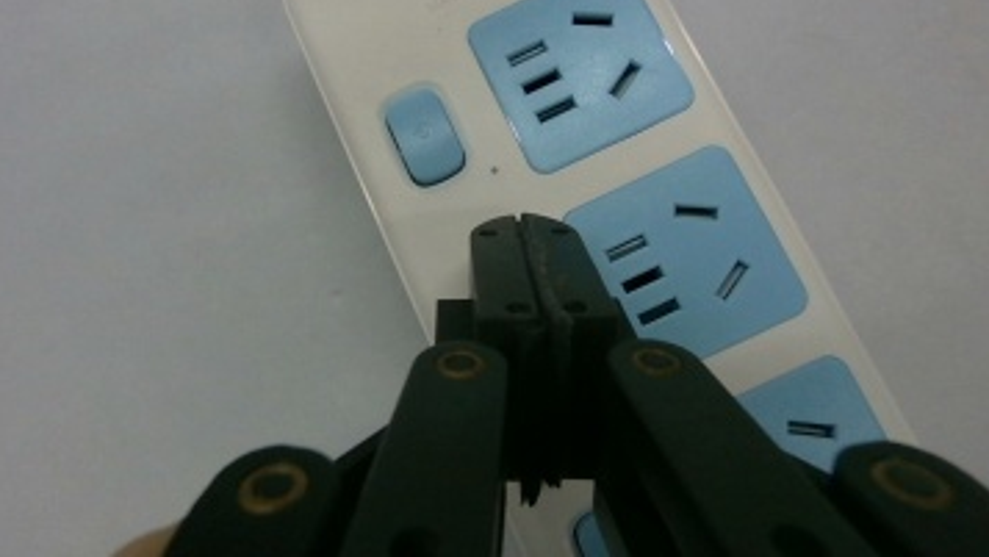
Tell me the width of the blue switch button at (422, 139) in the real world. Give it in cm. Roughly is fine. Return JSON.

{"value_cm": 1}

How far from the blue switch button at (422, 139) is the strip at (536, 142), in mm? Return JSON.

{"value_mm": 22}

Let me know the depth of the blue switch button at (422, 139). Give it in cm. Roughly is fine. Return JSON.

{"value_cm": 12}

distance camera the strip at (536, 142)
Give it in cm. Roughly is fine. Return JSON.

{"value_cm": 11}

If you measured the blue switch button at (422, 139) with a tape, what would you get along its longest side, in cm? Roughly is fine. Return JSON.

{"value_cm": 2}

